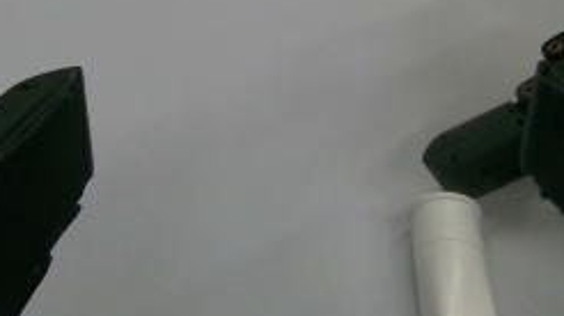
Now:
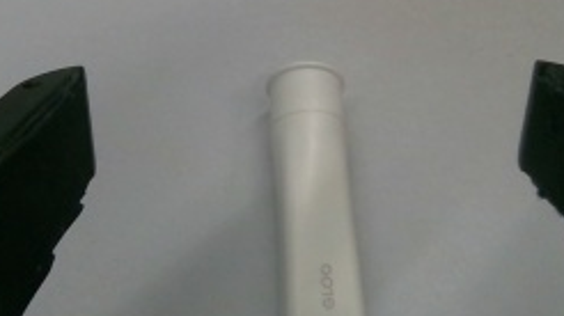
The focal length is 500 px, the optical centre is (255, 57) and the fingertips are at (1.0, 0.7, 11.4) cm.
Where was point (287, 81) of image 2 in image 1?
[430, 209]
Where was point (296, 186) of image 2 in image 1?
[446, 309]
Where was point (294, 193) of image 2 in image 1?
[445, 315]
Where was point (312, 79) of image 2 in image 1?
[455, 209]
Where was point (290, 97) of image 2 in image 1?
[434, 225]
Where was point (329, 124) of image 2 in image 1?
[471, 253]
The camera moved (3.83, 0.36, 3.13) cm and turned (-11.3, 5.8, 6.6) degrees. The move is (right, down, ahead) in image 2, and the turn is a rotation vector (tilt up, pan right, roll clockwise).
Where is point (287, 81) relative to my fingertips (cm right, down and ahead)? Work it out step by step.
In image 1: (430, 209)
Lens distortion: small
Corrected for the turn = (430, 209) rotated by (11.3, -5.8, -6.6) degrees = (380, 87)
Parallax in x = 380 − 287 = 93 px
Pixels from centre = 380 − 255 = 125 px
Depth = (focal length × move right − pixels from centre × move ahead) ÷ parallax = (500 × 3.83 − 125 × 3.13) ÷ 93 = (1915 − 391.25) ÷ 93 = 1523.75 ÷ 93 = 16.4 cm
Right of the camera = (x − centre x) × depth ÷ focal length = (287 − 255) × 16.4 ÷ 500 = 1.0 cm
Down from the camera = (y − centre y) × depth ÷ focal length = (81 − 57) × 16.4 ÷ 500 = 0.8 cm
Offset = (right, down, depth) − fingertips = (1.0, 0.8, 16.4) − (1.0, 0.7, 11.4) = (0.0, 0.1, 5.0) cm
Between the fingers? no
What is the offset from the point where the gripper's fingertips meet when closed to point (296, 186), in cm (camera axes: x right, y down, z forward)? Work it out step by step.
In image 1: (446, 309)
Lens distortion: small
Corrected for the turn = (446, 309) rotated by (11.3, -5.8, -6.6) degrees = (398, 171)
Parallax in x = 398 − 296 = 102 px
Pixels from centre = 398 − 255 = 143 px
Depth = (focal length × move right − pixels from centre × move ahead) ÷ parallax = (500 × 3.83 − 143 × 3.13) ÷ 102 = (1915 − 447.59) ÷ 102 = 1467.41 ÷ 102 = 14.4 cm
Right of the camera = (x − centre x) × depth ÷ focal length = (296 − 255) × 14.4 ÷ 500 = 1.2 cm
Down from the camera = (y − centre y) × depth ÷ focal length = (186 − 57) × 14.4 ÷ 500 = 3.7 cm
Offset = (right, down, depth) − fingertips = (1.2, 3.7, 14.4) − (1.0, 0.7, 11.4) = (0.2, 3.0, 3.0) cm
Between the fingers? no
